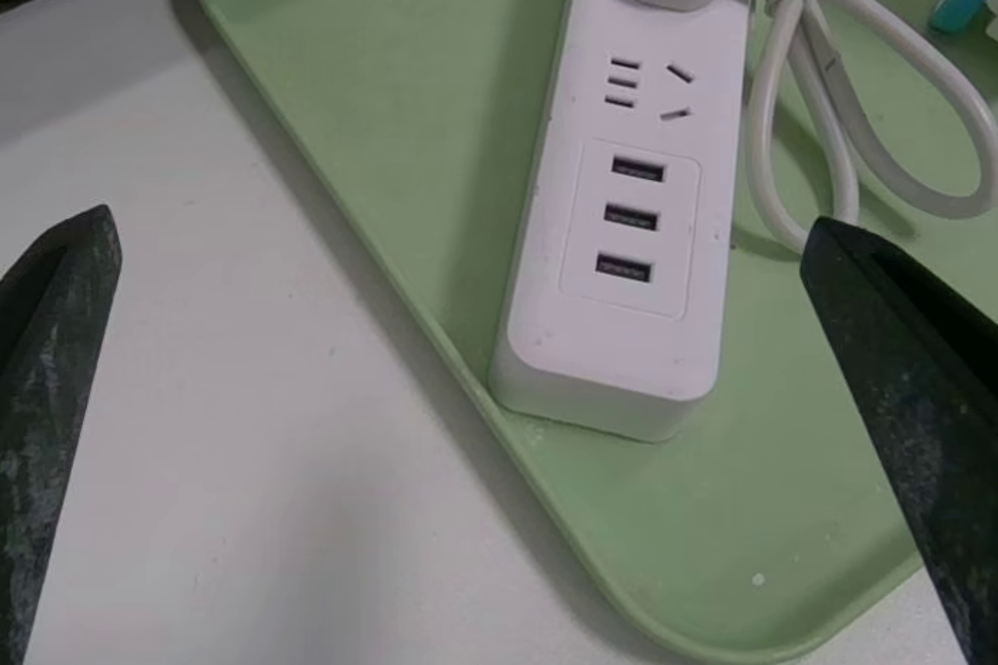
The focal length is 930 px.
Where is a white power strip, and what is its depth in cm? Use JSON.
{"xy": [612, 323], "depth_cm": 20.6}
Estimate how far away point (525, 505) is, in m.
0.222
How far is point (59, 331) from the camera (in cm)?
9.8
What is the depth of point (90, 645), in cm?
20.7
